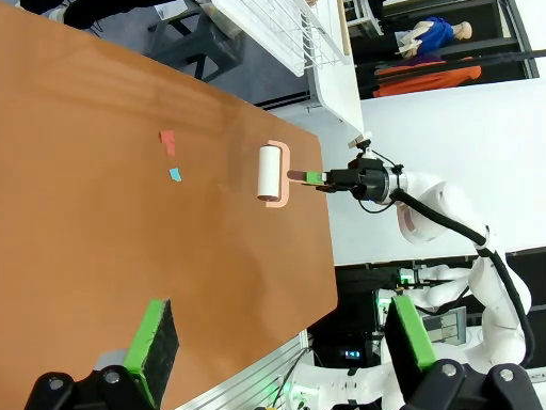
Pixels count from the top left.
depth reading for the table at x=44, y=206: 0.409 m.
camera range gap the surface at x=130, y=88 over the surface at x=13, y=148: 0.185 m.
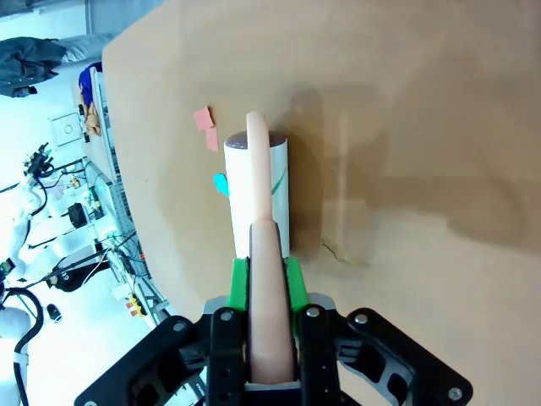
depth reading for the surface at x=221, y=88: 0.254 m.
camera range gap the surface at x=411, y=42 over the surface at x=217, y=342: 0.022 m.
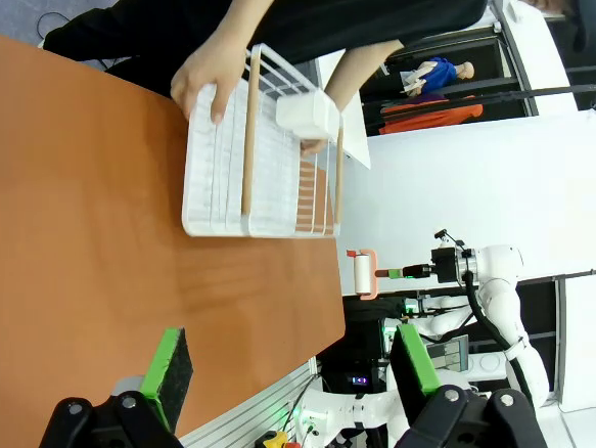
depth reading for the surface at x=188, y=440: 0.625 m.
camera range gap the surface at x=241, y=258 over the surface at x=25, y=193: 0.403 m.
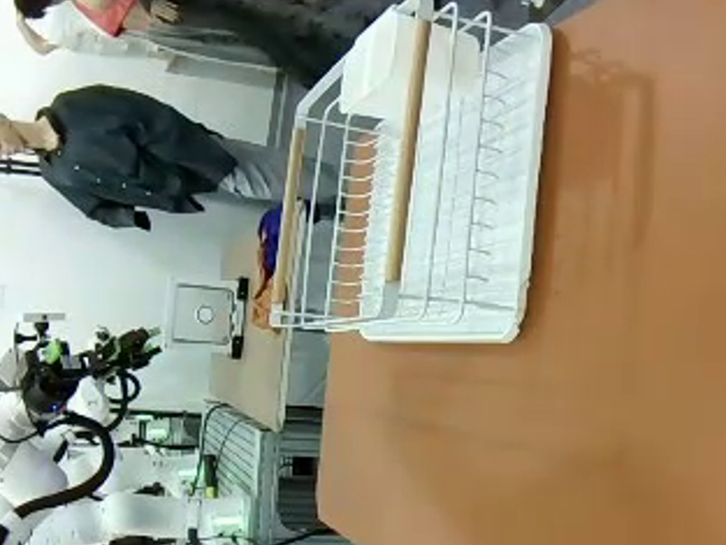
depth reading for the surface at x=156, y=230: 3.533 m.
